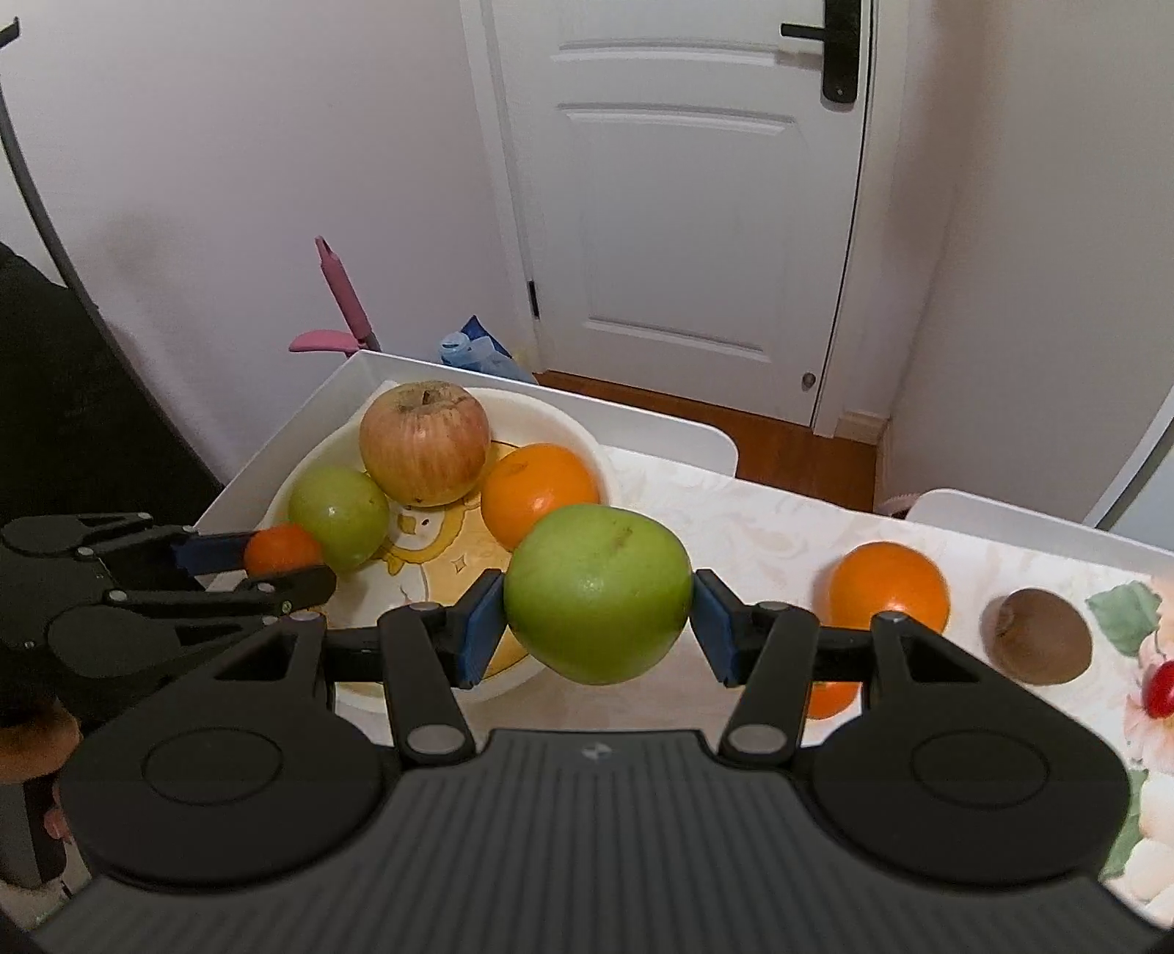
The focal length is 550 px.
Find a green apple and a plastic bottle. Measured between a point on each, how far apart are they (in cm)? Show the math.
Green apple: at (601, 581), depth ≈ 11.7 cm
Plastic bottle: at (478, 349), depth ≈ 93.9 cm
Difference across the image ≈ 28.9 cm
Depth difference = 93.9 - 11.7 = 82.2 cm
Distance = √(difference across the image² + depth difference²) = √(28.9² + 82.2²) = 87.1 cm
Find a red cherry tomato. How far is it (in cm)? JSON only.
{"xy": [283, 548], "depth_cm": 20.9}
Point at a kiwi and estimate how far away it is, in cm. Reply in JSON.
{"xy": [1041, 643], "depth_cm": 18.5}
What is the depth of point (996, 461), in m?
0.506
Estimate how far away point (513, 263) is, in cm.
133.0
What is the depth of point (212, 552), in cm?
20.8
